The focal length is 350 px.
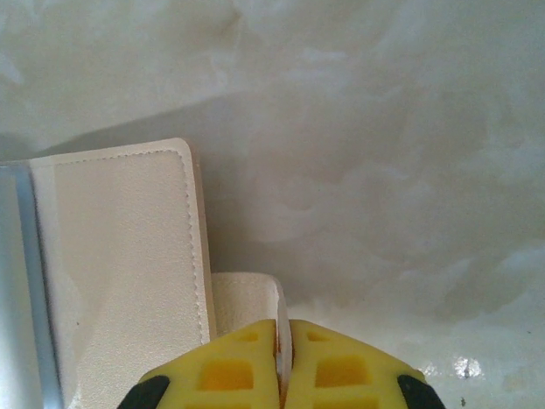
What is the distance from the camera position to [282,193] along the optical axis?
112 millimetres

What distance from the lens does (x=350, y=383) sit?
69mm

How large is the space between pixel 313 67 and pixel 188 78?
0.136 ft

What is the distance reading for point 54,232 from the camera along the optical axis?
0.406ft

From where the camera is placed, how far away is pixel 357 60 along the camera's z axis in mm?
104

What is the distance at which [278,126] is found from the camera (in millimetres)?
110

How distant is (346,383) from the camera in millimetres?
70

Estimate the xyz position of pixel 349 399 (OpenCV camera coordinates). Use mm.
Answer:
(13, 33, 56)

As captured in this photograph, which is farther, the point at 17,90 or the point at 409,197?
the point at 17,90

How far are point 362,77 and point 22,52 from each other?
0.12m

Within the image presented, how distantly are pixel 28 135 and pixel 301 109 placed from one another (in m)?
0.10

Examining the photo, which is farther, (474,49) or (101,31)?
(101,31)

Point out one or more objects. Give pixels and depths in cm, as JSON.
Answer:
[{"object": "tan cover", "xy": [118, 258], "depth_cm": 11.5}]

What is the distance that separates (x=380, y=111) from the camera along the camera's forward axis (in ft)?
0.34

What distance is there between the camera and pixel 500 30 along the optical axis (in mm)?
95

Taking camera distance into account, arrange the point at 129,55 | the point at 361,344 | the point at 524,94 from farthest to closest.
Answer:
1. the point at 129,55
2. the point at 524,94
3. the point at 361,344

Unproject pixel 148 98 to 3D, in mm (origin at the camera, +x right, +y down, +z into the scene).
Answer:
(-43, -36, 118)

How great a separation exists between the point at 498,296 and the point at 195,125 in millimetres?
109
